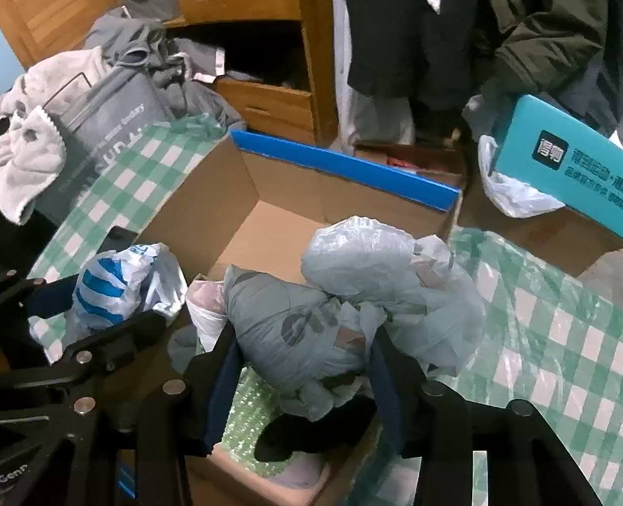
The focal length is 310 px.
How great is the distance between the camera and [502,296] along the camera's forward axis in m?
0.27

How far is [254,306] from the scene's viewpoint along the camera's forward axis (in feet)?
0.35

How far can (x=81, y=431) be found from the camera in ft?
0.16

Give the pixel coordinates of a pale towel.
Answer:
(20, 153)

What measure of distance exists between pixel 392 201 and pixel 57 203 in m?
0.55

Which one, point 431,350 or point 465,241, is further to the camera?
point 465,241

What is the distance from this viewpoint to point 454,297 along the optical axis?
0.12 m

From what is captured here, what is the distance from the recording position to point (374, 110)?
0.66m

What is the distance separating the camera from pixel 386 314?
0.11 m

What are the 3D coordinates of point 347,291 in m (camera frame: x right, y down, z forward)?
(0.013, 0.014, 0.110)

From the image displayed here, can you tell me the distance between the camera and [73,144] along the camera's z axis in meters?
0.40

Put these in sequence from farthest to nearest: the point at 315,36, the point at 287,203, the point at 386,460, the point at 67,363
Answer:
the point at 315,36 > the point at 287,203 > the point at 386,460 > the point at 67,363

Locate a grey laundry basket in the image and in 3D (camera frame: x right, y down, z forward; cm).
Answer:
(116,128), at (-36.0, -23.2, 45.9)

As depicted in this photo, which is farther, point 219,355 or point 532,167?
point 532,167

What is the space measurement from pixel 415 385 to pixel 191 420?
0.06 m

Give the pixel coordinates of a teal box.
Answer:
[583,173]

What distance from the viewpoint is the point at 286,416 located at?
19.7cm

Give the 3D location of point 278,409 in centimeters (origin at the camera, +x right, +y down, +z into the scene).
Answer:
(-2.3, 11.3, 20.3)

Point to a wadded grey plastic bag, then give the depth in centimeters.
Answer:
(366,288), 11.0 centimeters

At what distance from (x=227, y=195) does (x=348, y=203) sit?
0.13 meters

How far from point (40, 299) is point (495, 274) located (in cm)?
36.5
